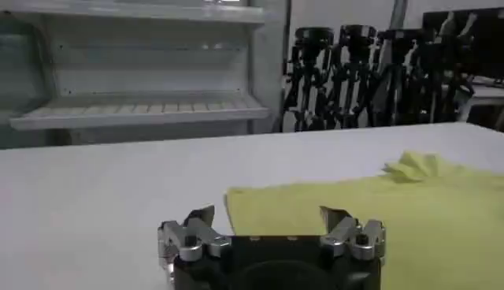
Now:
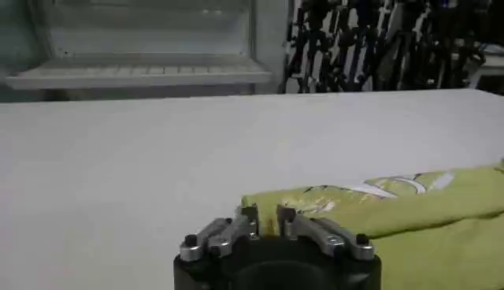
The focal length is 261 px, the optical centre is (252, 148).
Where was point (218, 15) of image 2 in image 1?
[216, 54]
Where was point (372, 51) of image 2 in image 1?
[365, 84]
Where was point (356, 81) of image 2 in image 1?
[351, 113]
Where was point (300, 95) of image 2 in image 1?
[296, 134]
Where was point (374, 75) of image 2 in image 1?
[369, 106]
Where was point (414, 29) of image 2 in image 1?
[404, 64]
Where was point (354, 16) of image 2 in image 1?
[346, 53]
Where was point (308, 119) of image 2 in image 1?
[304, 159]
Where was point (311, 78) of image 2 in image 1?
[307, 111]
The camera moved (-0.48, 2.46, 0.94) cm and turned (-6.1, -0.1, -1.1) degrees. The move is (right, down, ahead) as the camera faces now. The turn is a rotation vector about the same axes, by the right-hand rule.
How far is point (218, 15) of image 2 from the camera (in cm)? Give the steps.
In image 1: (216, 54)
Lens distortion: small
Without the rotation = (216, 54) rotated by (6.1, 0.1, 1.1) degrees = (217, 21)
Disparity in y = 21 − 15 = 6 px, too small to triangulate
Estimated depth ≈ 122.5 cm
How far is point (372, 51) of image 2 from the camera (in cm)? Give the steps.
In image 1: (365, 84)
Lens distortion: small
Without the rotation = (365, 84) rotated by (6.1, 0.1, 1.1) degrees = (371, 56)
Disparity in y = 56 − 51 = 5 px, too small to triangulate
Estimated depth ≈ 137.9 cm
